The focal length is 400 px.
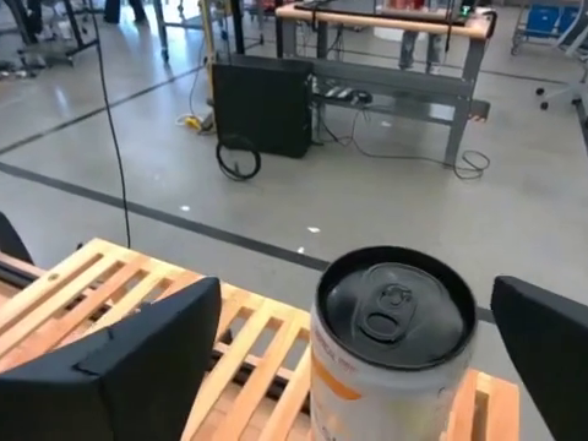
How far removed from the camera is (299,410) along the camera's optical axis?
0.870 ft

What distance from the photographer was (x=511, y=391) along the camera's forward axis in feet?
0.879

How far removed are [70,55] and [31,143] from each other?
1951mm

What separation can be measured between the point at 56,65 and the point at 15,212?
2.776 meters

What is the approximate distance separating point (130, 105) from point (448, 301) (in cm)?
376.7

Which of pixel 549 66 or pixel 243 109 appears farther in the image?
pixel 549 66

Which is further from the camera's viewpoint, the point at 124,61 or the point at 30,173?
the point at 124,61

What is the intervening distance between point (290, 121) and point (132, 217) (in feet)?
3.612

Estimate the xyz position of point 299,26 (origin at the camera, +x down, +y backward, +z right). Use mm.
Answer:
(-1370, -2797, 45)

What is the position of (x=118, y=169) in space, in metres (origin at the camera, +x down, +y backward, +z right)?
(-0.324, -2.609, -1.112)

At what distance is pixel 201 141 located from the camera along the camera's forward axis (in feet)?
9.604

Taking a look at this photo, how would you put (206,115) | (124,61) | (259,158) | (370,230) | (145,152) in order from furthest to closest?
(124,61)
(206,115)
(145,152)
(259,158)
(370,230)

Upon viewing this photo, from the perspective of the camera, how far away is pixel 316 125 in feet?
9.474

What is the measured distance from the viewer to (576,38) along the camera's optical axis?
3179 mm

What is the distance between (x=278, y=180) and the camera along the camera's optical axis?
98.29 inches

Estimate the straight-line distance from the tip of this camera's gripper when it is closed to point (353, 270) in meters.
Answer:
0.039

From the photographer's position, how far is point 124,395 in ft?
0.215

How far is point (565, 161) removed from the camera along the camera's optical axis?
8.942ft

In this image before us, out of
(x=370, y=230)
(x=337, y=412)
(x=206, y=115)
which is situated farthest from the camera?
(x=206, y=115)

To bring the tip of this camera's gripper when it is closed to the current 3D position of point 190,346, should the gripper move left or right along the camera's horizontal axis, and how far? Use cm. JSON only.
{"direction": "left", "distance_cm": 4.2}

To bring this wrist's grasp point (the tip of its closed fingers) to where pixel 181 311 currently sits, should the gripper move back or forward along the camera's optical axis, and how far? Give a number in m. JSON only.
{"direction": "back", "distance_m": 0.024}

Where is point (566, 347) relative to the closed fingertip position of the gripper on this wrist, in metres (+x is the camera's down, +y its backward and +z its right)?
(0.006, 0.033, 0.036)

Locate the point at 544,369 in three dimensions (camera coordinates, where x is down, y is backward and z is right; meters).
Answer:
(0.033, -0.082, 0.055)

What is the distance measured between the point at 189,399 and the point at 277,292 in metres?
1.688

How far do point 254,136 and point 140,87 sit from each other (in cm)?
182.1

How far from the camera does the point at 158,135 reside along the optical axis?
300.0cm

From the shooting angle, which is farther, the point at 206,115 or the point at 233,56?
the point at 206,115
